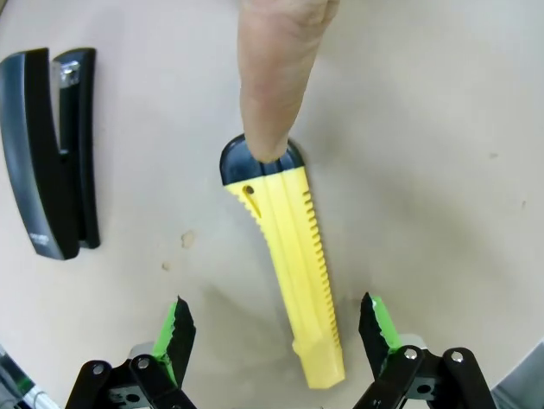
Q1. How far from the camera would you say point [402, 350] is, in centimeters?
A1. Approx. 10.0 centimeters.

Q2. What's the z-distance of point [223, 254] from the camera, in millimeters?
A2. Approx. 158 millimeters.

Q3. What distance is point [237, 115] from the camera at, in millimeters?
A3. Approx. 142 millimeters.

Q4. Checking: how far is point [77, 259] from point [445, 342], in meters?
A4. Approx. 0.234 meters.

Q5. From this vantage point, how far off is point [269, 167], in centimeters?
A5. Approx. 13.2 centimeters.

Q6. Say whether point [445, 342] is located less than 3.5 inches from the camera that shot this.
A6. No.

